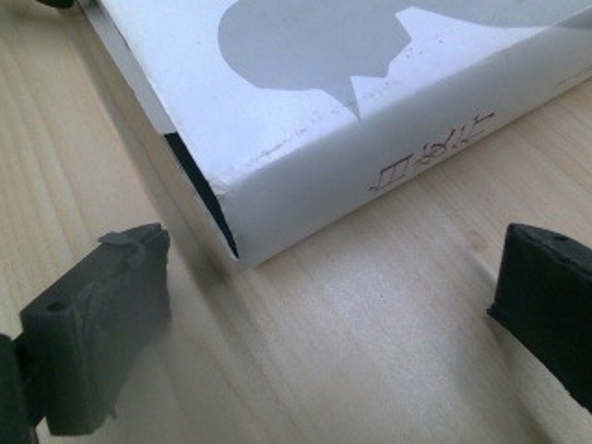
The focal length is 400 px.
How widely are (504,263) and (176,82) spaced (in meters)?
0.077

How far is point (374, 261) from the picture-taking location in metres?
0.106

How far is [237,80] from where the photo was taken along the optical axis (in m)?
0.080

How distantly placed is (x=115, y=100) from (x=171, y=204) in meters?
0.048

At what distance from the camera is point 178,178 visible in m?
0.119

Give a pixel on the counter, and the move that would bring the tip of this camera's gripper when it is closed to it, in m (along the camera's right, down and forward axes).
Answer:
(15, 139), offset (-0.098, -0.035, 0.014)

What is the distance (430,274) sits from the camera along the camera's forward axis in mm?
104

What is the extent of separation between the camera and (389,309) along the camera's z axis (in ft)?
0.327

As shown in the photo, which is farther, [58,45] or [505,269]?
[58,45]

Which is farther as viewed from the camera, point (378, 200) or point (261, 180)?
point (378, 200)

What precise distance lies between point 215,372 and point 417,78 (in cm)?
7.8

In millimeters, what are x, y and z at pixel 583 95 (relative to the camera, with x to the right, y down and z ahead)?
(97, -43, 135)

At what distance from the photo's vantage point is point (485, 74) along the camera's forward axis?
0.085m

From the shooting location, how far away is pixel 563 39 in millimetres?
104

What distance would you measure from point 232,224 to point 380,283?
0.152 feet

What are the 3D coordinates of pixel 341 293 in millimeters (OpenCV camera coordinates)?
(11, 18, 102)

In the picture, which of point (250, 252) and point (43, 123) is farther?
point (43, 123)

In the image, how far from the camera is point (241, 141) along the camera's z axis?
2.86 inches
